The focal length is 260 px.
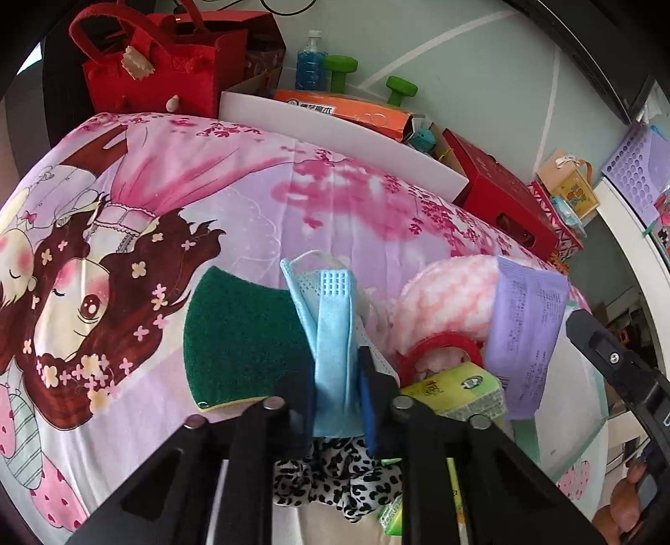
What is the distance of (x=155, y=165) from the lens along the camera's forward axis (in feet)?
0.64

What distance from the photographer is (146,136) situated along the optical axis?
21.2 cm

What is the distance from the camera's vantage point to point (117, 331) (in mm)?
119

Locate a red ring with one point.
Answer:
(440, 342)

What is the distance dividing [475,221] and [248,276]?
346mm

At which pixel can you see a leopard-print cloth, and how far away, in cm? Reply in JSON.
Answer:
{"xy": [335, 474], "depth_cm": 10.9}

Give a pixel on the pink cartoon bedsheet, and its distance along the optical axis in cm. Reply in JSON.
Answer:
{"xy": [210, 201], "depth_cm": 19.7}

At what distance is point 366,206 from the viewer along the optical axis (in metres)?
0.26

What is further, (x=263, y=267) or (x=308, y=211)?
(x=308, y=211)

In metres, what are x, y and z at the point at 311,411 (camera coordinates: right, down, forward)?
(-0.007, 0.039, 0.076)

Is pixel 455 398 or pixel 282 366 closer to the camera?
pixel 455 398

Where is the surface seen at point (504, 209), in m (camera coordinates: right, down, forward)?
(0.347, -0.160, 0.422)

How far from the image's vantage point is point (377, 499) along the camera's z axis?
0.09 m

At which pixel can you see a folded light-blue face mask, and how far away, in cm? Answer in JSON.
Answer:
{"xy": [331, 319], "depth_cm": 10.2}

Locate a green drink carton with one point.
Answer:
(461,390)

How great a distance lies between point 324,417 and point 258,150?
28.0cm

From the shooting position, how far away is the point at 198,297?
12.0cm

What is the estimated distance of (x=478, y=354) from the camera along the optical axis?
0.14 metres

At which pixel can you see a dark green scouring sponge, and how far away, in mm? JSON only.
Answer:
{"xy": [243, 340], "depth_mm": 119}

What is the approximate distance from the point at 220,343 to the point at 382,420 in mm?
83

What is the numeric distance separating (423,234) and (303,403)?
0.809 ft

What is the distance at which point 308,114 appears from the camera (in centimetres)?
29.6
